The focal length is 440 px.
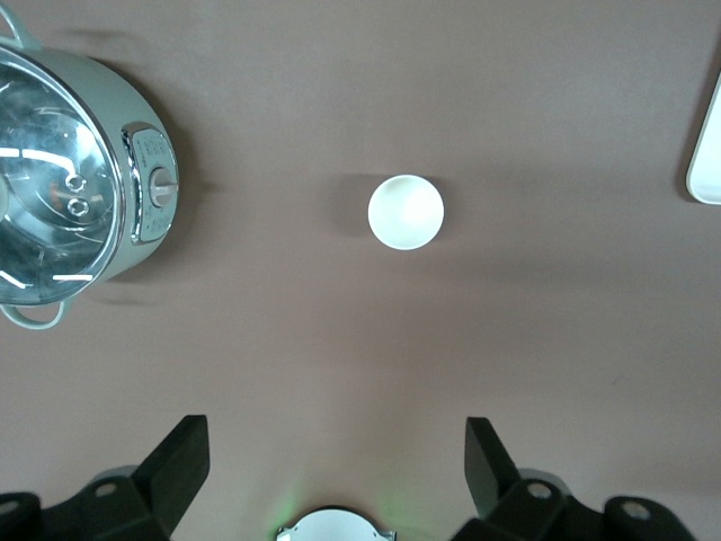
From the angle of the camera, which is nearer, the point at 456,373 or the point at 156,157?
the point at 156,157

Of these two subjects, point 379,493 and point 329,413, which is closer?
point 329,413

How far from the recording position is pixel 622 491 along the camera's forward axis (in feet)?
2.163

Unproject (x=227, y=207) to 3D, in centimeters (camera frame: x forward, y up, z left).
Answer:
(53.6, 8.3, 16.8)

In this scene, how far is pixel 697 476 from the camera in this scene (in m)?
0.645

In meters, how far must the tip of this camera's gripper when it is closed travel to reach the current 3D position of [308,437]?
0.518

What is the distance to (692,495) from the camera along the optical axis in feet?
2.154

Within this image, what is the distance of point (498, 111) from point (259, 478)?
61.8 centimetres

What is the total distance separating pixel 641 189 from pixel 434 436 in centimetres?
42.4

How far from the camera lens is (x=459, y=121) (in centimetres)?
49.4

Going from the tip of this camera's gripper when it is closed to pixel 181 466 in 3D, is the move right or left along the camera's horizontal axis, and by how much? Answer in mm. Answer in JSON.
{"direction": "left", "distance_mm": 45}

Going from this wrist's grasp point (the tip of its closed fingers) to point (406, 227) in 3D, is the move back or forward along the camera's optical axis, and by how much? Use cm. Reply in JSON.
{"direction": "forward", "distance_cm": 29.5}

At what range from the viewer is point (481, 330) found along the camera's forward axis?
1.898ft

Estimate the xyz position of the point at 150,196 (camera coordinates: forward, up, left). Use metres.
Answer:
(0.429, 0.078, 0.211)

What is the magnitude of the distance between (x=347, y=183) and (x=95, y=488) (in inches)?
17.65

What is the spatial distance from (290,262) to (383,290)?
0.409 feet

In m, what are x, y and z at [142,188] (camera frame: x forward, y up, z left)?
(0.417, 0.083, 0.213)

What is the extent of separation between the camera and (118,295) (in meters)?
0.580

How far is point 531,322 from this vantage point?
1.878 feet

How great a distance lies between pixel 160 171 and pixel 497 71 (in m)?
0.373

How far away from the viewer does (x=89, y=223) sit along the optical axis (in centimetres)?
48.4

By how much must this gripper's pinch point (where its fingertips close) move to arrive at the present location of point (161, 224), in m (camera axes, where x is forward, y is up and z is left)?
(0.303, 0.117, 0.207)

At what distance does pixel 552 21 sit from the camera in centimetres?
45.8

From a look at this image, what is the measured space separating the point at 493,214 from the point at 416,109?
0.154 m

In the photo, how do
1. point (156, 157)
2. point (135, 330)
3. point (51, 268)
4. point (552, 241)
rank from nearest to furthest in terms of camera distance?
point (156, 157) < point (51, 268) < point (552, 241) < point (135, 330)

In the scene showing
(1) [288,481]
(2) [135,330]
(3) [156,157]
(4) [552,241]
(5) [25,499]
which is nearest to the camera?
(5) [25,499]

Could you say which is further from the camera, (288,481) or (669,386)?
(288,481)
